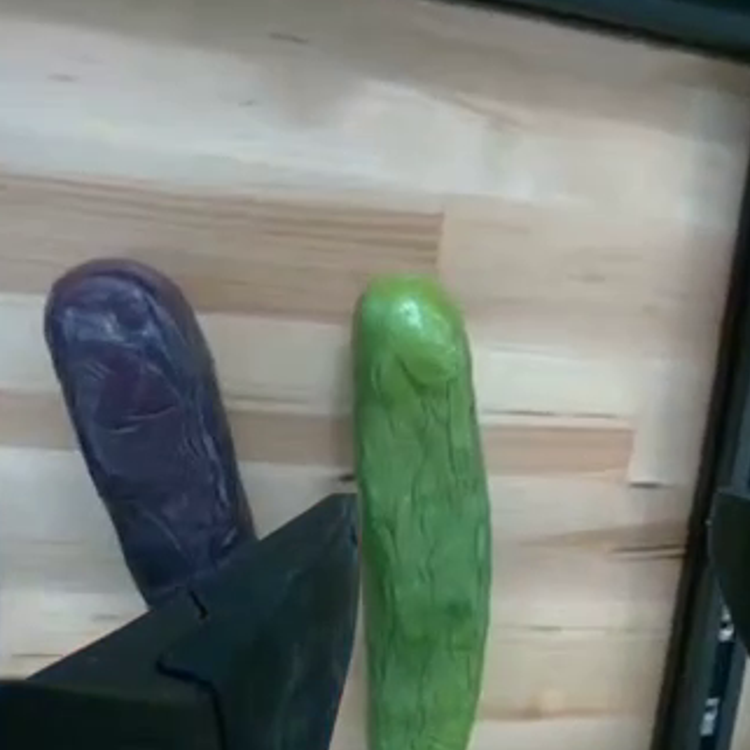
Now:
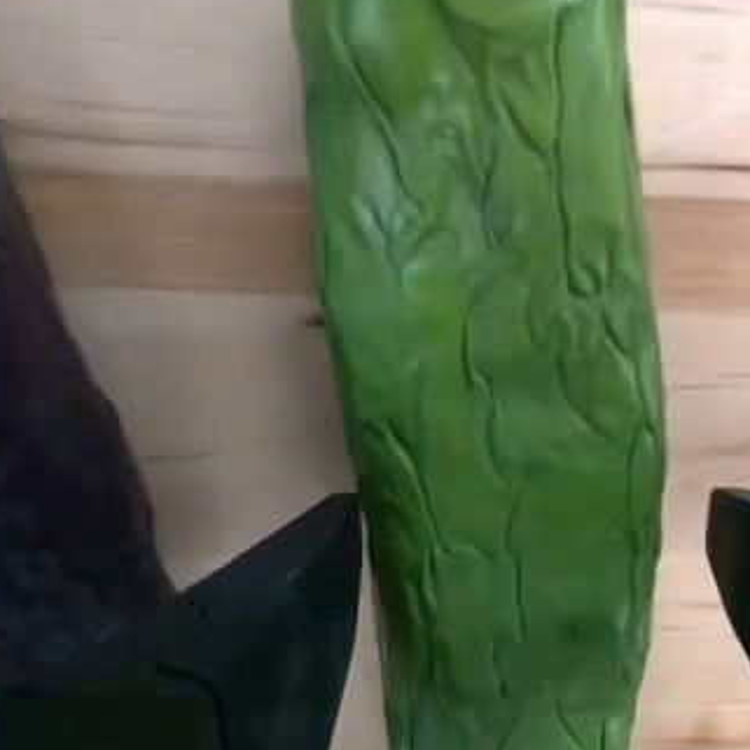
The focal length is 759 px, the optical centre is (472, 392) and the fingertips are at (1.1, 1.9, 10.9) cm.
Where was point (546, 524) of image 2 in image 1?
[443, 561]
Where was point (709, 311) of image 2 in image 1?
[524, 475]
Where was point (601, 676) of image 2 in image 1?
[467, 632]
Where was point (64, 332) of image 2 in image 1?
[239, 480]
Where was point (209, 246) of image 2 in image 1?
[296, 443]
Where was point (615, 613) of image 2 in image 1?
[472, 602]
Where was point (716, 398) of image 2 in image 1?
[528, 516]
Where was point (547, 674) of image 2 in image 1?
[443, 628]
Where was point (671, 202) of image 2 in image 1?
[501, 428]
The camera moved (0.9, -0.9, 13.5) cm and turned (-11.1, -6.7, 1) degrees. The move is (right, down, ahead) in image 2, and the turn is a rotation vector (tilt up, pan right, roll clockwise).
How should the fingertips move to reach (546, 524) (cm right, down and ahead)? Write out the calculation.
Match in image 1: (443, 561)
Lens distortion: small
Without the rotation = (443, 561) rotated by (11.1, 6.7, -1) degrees = (533, 411)
Shift in y = 411 - 524 = -113 px
Pixels from centre = 411 - 392 = 19 px
Depth = (focal length * move down - pixels from centre * move ahead) / shift = (759 * (-0.9) - 19 * 13.5) / (-113) = (-683.1 - 256.5) / (-113) = -939.6 / (-113) = 8.3 cm
Right of the camera = (x - centre x) * depth / focal length = (546 - 472) * 8.3 / 759 = 0.8 cm
Down from the camera = (y - centre y) * depth / focal length = (524 - 392) * 8.3 / 759 = 1.4 cm
Offset = (right, down, depth) - fingertips = (0.8, 1.4, 8.3) - (1.1, 1.9, 10.9) = (-0.3, -0.5, -2.6) cm
Between the fingers? maybe
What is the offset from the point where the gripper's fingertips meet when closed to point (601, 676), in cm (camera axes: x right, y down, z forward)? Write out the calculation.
Match in image 1: (467, 632)
Lens distortion: small
Without the rotation = (467, 632) rotated by (11.1, 6.7, -1) degrees = (558, 478)
Shift in y = 478 - 676 = -198 px
Pixels from centre = 478 - 392 = 86 px
Depth = (focal length * move down - pixels from centre * move ahead) / shift = (759 * (-0.9) - 86 * 13.5) / (-198) = (-683.1 - 1161) / (-198) = -1844.1 / (-198) = 9.3 cm
Right of the camera = (x - centre x) * depth / focal length = (601 - 472) * 9.3 / 759 = 1.6 cm
Down from the camera = (y - centre y) * depth / focal length = (676 - 392) * 9.3 / 759 = 3.5 cm
Offset = (right, down, depth) - fingertips = (1.6, 3.5, 9.3) - (1.1, 1.9, 10.9) = (0.5, 1.6, -1.6) cm
Between the fingers? yes
